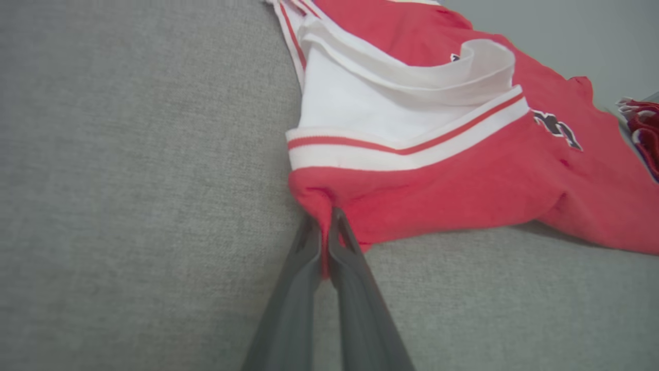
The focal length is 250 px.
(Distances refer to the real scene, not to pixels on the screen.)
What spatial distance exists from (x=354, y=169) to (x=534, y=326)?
0.434ft

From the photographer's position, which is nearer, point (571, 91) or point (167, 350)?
point (167, 350)

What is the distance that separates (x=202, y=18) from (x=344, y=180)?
0.406ft

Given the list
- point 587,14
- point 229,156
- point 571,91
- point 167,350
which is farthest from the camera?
point 587,14

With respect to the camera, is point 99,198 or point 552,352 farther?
point 552,352

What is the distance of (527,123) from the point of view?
0.163m

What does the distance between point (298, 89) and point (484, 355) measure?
163 mm

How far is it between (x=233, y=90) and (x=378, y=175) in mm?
81

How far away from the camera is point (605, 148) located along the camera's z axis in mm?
251

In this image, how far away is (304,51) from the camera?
0.476 feet

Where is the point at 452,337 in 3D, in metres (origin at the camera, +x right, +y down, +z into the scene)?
(0.057, 0.065, 0.114)

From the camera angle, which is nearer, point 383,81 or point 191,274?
point 191,274

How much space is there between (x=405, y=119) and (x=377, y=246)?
7.6cm

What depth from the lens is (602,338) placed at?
14.8 centimetres

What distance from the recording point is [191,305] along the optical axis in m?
0.085

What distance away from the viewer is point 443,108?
0.155 meters

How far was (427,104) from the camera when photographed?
0.152 meters

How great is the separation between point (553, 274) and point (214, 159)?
7.95 inches

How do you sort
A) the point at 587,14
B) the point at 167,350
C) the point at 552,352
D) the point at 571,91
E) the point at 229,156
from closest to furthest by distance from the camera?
the point at 167,350, the point at 229,156, the point at 552,352, the point at 571,91, the point at 587,14

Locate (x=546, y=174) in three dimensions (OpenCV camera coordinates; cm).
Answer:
(13.2, -1.4, 14.9)

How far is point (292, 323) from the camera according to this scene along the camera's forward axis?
0.197 feet

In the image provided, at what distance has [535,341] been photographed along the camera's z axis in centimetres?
12.9

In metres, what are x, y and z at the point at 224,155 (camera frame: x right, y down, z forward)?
(-0.045, -0.018, 0.107)
